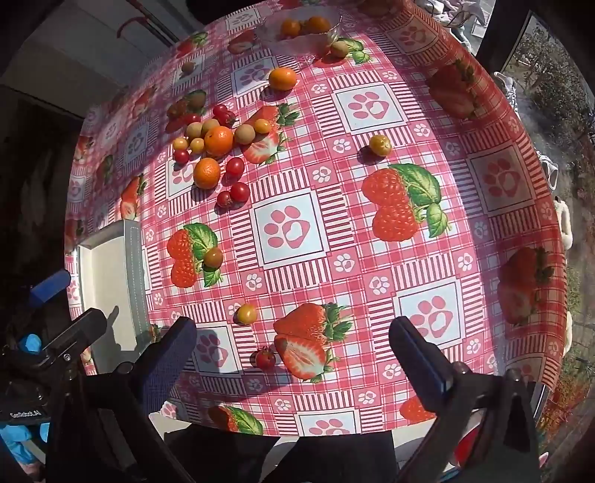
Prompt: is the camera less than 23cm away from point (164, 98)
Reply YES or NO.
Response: NO

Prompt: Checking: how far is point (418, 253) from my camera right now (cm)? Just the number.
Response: 20.1

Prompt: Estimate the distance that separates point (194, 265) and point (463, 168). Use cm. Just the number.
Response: 33.8

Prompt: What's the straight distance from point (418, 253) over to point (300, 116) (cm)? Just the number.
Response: 20.5

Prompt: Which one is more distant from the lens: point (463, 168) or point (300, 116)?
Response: point (300, 116)

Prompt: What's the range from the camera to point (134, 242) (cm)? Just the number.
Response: 28.3

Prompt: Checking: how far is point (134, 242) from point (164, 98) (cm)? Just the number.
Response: 28.2

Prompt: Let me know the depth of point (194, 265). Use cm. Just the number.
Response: 26.7

